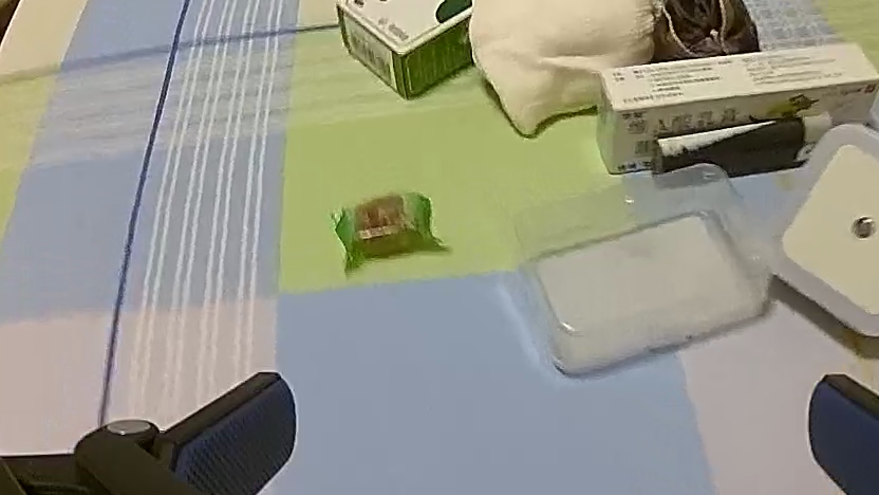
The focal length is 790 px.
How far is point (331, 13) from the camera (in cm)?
41.5
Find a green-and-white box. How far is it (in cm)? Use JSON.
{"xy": [433, 20], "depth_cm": 36.5}
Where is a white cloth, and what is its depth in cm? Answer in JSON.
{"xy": [565, 20], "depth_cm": 34.4}
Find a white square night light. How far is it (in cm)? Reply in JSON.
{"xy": [866, 235], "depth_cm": 27.3}
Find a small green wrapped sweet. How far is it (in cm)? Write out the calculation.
Pixel: (386, 230)
Opposite edges: (338, 238), (431, 218)
Apparent size = √((431 − 338)² + (238 − 218)²) = 95 px
Actual size ≈ 3.8 cm
Depth = focal length × actual size ÷ apparent size = 790 × 3.8 ÷ 95 = 31.6 cm
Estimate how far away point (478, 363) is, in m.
0.281
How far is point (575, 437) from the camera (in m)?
0.262
